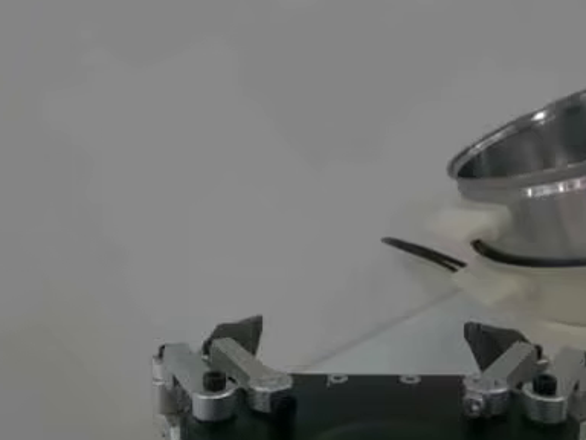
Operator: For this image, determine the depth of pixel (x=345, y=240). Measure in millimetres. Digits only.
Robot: 674
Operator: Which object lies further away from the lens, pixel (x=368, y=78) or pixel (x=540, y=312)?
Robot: pixel (x=368, y=78)
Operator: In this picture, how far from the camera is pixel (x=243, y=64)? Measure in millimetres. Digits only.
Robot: 621
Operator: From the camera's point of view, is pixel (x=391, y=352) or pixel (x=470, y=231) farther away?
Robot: pixel (x=391, y=352)
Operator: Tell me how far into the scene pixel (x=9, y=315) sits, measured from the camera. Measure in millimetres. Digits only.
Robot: 657
